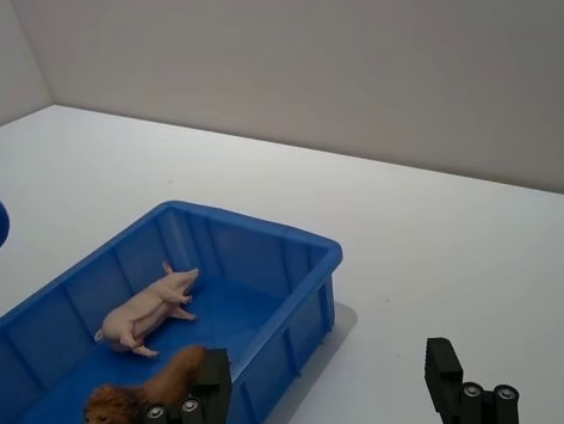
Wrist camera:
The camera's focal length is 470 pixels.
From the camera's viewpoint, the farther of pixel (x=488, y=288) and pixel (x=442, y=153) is pixel (x=442, y=153).
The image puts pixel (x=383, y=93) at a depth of 0.533 m.
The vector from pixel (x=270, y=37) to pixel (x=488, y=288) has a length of 0.389 m.
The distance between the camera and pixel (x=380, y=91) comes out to 0.533 m.
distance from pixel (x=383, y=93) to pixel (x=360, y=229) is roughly 0.170 m
